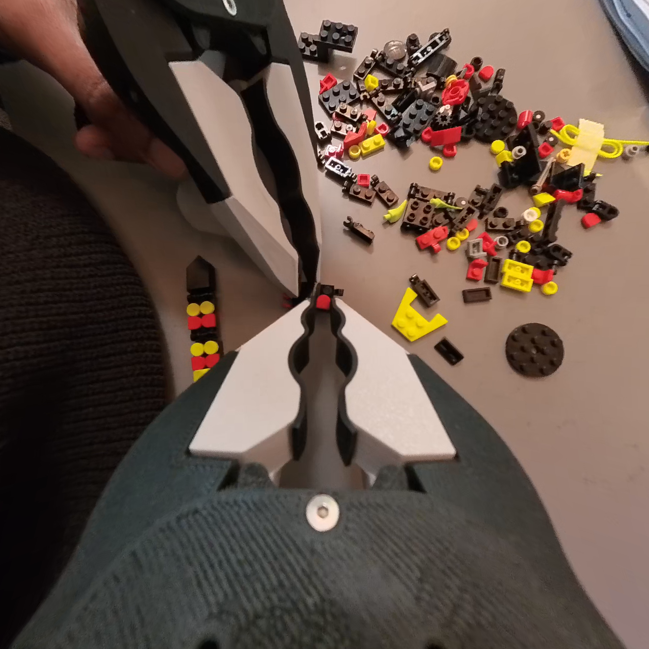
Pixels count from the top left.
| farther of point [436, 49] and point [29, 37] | point [436, 49] |
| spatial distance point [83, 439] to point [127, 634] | 13.0 cm |
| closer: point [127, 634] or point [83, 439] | point [127, 634] |
